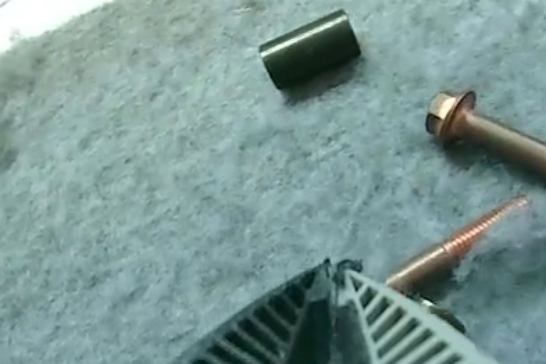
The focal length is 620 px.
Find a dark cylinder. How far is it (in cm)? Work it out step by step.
Pixel: (323, 45)
Edge pixels: (267, 71), (353, 32)
Span in pixels = sqrt((353 - 267)^2 + (71 - 32)^2) = 94 px
Physical span: about 3.4 cm
Distance = focal length * physical span / span in pixels = 620 * 3.4 / 94 = 22.4 cm
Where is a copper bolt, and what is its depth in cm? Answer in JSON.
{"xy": [452, 118], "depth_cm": 19.7}
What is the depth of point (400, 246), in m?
0.196
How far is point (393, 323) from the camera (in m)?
0.113
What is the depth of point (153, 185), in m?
0.233
